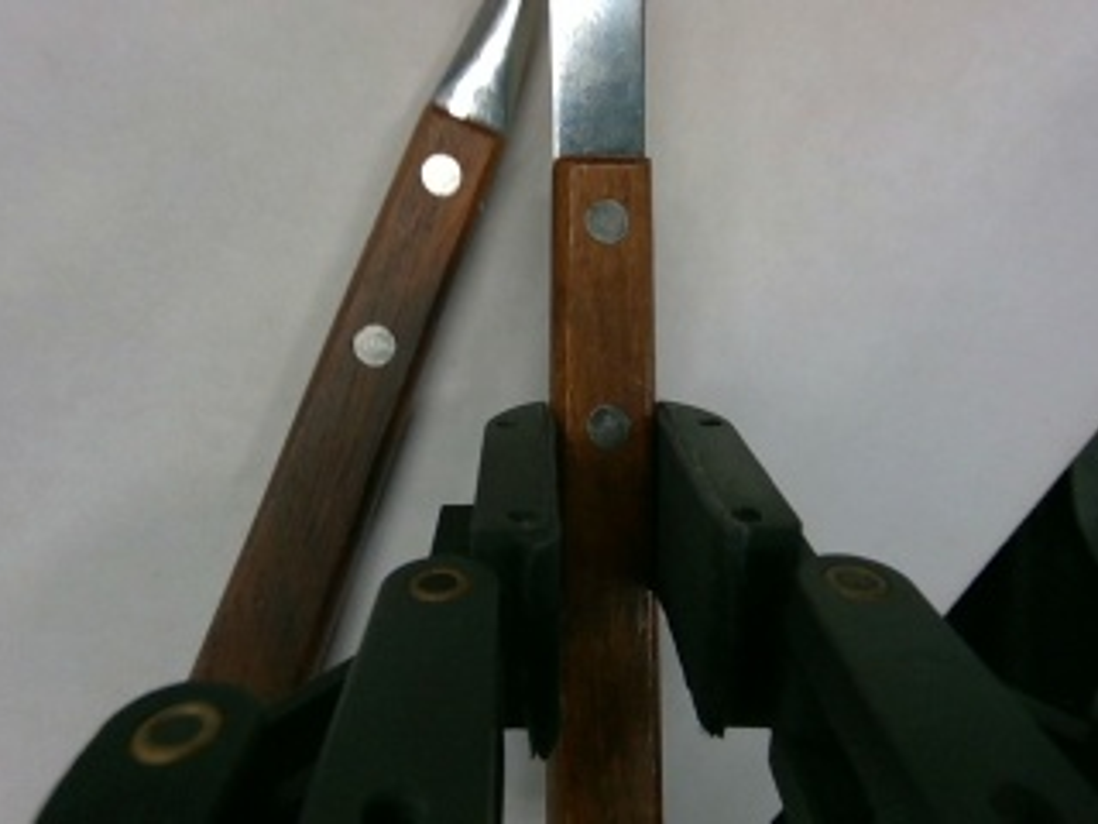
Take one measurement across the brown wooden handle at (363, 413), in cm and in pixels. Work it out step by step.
Real size ≈ 1.4 cm
Edges: (308, 391), (400, 428)
Size in the image = sqrt((400 - 308)^2 + (428 - 391)^2) = 99 px
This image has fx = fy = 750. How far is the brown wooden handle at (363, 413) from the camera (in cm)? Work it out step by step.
Depth = focal length * real size / size in the image = 750 * 1.4 / 99 = 10.6 cm
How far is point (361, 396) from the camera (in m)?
0.109
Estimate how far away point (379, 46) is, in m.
0.119
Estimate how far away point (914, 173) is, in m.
0.130
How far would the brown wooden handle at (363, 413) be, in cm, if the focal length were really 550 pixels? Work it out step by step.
Depth = focal length * real size / size in the image = 550 * 1.4 / 99 = 7.8 cm
